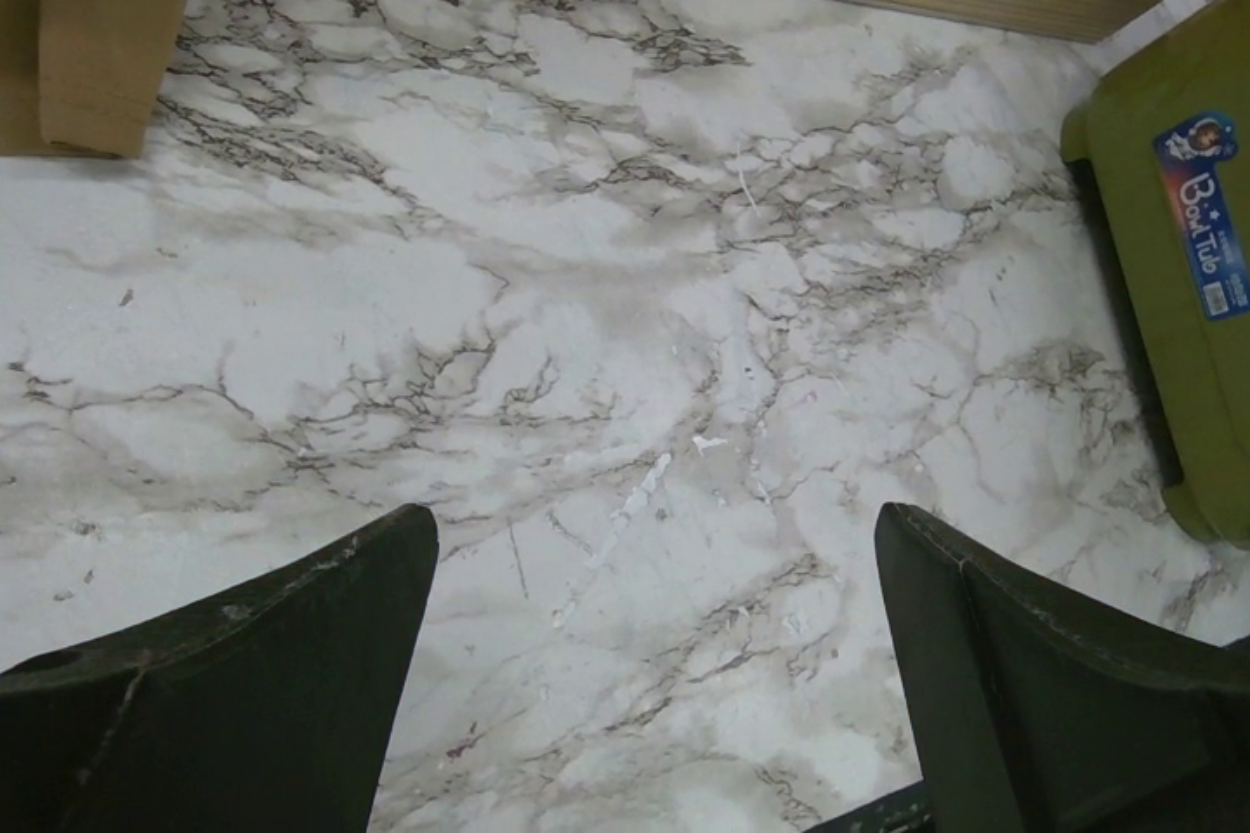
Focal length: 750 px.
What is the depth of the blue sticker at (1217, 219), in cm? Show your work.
Real size: about 12.1 cm
Opposite edges: (1189, 119), (1243, 312)
Apparent size = sqrt((1243 - 1189)^2 + (312 - 119)^2) = 200 px
Depth = focal length * real size / apparent size = 750 * 12.1 / 200 = 45.4 cm
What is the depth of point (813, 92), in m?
0.417
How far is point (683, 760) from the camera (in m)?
0.307
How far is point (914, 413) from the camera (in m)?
0.409
